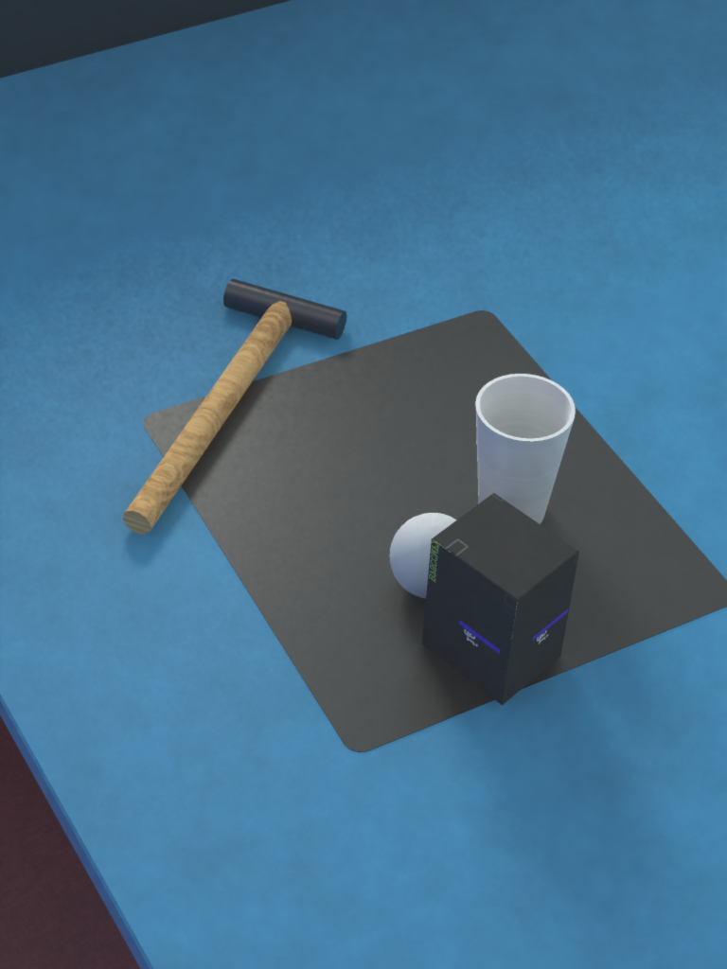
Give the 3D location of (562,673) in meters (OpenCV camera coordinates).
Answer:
(0.150, 0.142, 1.373)

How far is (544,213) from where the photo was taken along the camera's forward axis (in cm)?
178.1

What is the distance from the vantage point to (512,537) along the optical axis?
1.305 m

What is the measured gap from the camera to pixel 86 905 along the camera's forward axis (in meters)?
2.191

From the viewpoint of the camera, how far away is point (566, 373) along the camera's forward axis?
5.298 feet

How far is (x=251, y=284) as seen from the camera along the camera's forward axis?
1.648 meters

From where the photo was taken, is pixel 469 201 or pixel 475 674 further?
pixel 469 201

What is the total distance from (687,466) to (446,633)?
0.308 meters

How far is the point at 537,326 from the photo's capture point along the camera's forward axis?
165.9 cm

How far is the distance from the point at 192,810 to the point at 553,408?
0.429 m

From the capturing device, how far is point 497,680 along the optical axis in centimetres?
133.4

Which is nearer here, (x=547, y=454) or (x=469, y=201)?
(x=547, y=454)

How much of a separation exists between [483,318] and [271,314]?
0.197 metres

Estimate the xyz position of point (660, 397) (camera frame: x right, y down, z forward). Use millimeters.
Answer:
(260, -76, 1596)

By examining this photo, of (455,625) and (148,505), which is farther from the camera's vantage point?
(148,505)

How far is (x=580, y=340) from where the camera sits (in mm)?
1648

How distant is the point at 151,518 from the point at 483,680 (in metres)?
0.299
